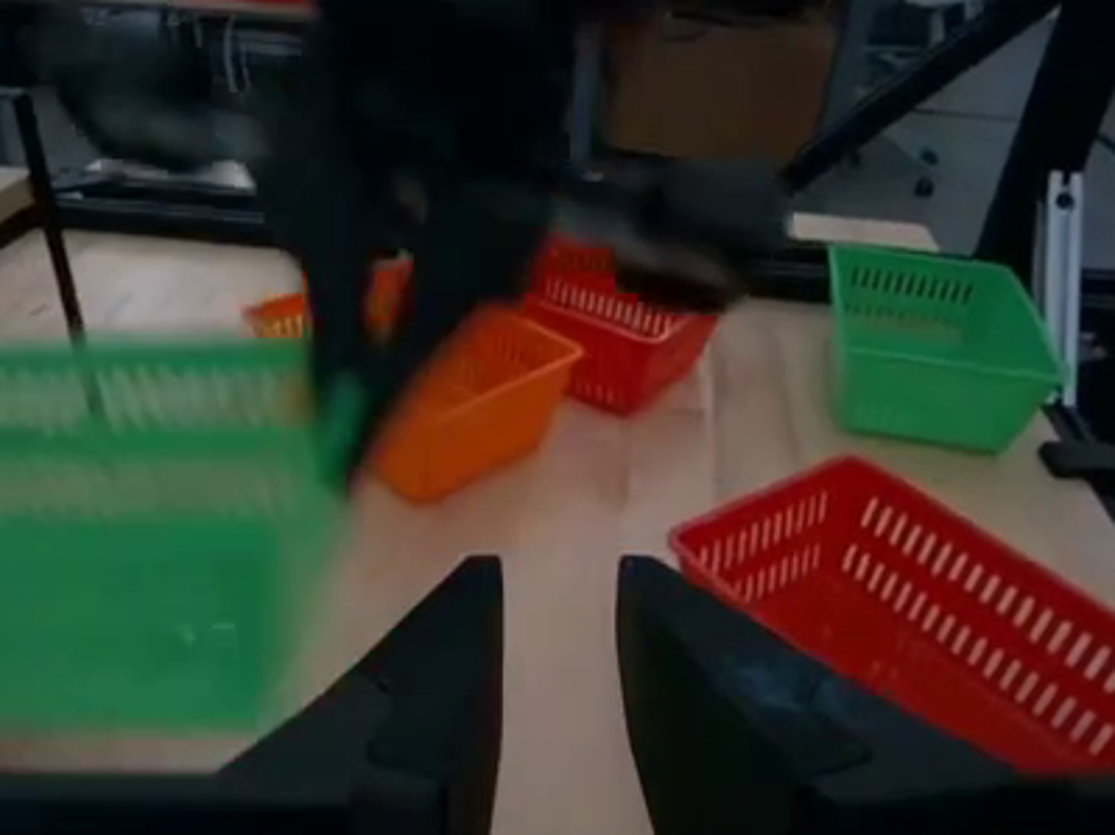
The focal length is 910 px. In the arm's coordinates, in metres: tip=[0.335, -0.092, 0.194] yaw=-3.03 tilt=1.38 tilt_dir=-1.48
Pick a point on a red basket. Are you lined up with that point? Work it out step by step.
Red basket: pixel (836, 554)
Where the gripper would land, going straight down: below the picture
Error right in the picture ≈ 0.166 m
Error up in the picture ≈ 0.249 m
Picture right, in the arm's axes = (cos(yaw), sin(yaw)) = (cos(-3.03), sin(-3.03)) = (-0.994, -0.111)
Picture up, in the arm's axes = (-sin(yaw), cos(yaw)) = (0.111, -0.994)
Move = error right · picture right + error up · picture up = 0.166 · (-0.994, -0.111) + 0.249 · (0.111, -0.994) = (-0.137, -0.266) m
New position = tip + move = (0.335, -0.092) + (-0.137, -0.266) = (0.198, -0.358) m
Distance to move = √((-0.137)² + (-0.266)²) = 0.299 m
Lined up (within 0.02 m)? 0.299 ≥ 0.02, so no
